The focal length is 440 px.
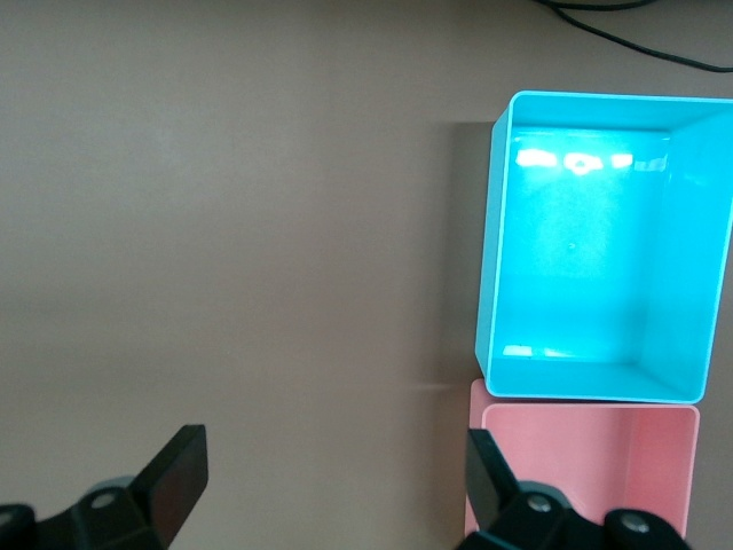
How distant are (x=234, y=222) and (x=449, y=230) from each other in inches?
10.61

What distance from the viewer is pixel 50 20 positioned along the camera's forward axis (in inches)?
20.55

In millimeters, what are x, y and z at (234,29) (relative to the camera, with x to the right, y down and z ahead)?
(-160, -294, 521)

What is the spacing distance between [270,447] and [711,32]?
2.454 ft

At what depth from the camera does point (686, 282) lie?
19.78 inches

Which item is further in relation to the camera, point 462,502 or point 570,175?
point 462,502

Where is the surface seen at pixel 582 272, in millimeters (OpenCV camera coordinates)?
(270, -6, 560)

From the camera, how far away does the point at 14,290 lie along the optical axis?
1.872 feet

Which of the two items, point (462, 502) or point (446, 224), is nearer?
point (446, 224)

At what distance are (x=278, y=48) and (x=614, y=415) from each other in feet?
2.075

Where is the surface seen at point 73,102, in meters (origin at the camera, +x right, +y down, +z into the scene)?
(-0.361, -0.213, 0.535)

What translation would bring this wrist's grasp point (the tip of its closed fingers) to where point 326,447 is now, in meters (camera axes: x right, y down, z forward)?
(-0.046, 0.171, 0.434)

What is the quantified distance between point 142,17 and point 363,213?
0.349 meters

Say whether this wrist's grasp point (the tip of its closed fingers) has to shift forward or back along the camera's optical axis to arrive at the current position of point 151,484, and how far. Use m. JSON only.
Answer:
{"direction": "back", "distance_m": 0.050}

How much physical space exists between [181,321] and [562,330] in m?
0.495

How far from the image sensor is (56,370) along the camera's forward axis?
58.6 cm

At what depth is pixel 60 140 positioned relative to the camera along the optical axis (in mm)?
542

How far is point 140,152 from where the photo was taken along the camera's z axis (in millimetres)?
544

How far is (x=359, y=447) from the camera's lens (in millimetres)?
597

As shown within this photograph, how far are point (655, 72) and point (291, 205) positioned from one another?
1.527 feet

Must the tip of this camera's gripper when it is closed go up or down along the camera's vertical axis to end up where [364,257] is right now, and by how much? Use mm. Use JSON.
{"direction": "up", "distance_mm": 84}

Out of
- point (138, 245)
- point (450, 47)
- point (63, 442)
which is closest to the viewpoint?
point (450, 47)

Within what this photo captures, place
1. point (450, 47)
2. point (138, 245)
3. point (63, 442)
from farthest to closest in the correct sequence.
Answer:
point (63, 442) > point (138, 245) > point (450, 47)

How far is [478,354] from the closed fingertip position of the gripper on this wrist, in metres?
0.416

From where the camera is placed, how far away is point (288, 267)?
56.2 cm

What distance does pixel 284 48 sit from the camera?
1.719 ft
